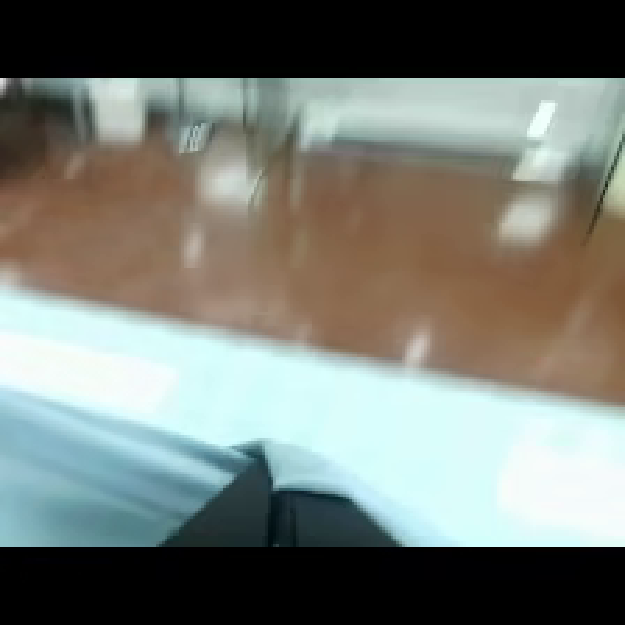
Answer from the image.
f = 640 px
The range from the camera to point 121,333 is 92.9 cm.
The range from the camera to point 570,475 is 74.3 cm.
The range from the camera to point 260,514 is 14.8 cm.
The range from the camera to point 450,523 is 70.0 cm.
